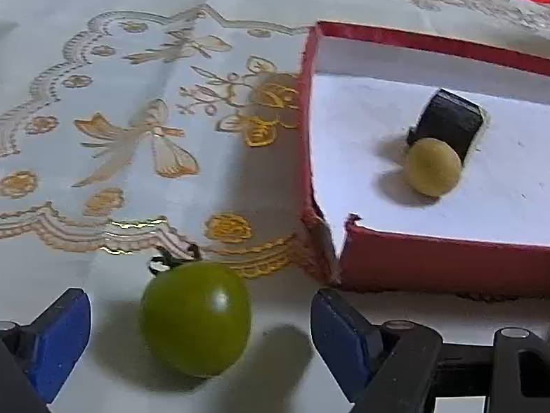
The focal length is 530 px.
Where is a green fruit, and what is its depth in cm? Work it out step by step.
Location: (192, 306)
Opposite edges: (140, 307), (250, 327)
Size in the image = sqrt((250 - 140)^2 + (327 - 307)^2) = 112 px
Physical size: about 3.2 cm
Depth = focal length * physical size / size in the image = 530 * 3.2 / 112 = 15.1 cm
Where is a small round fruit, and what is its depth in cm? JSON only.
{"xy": [430, 160], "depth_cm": 22.1}
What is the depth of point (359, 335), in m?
0.102
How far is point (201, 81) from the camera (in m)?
0.316
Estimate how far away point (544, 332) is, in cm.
16.3
